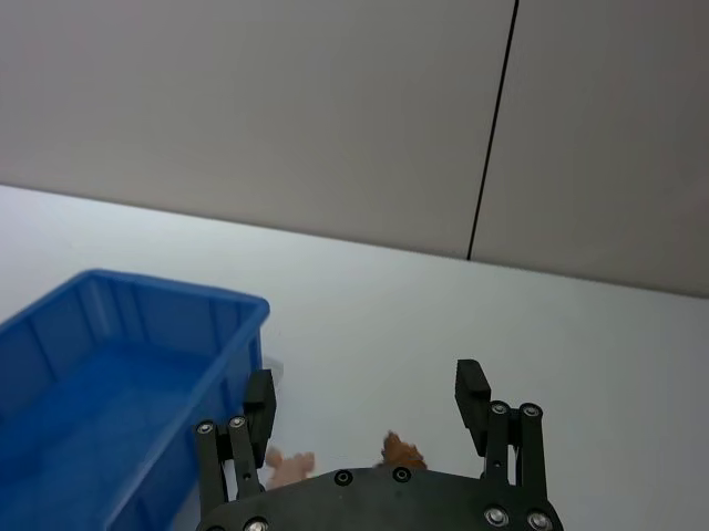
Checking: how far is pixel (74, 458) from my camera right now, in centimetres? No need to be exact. 30cm
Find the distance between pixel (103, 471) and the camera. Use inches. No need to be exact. 11in
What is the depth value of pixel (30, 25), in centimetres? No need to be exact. 59cm
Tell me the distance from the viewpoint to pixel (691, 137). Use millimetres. 444mm
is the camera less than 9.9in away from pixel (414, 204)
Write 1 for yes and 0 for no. 0
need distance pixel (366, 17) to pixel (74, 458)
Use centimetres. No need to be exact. 49cm
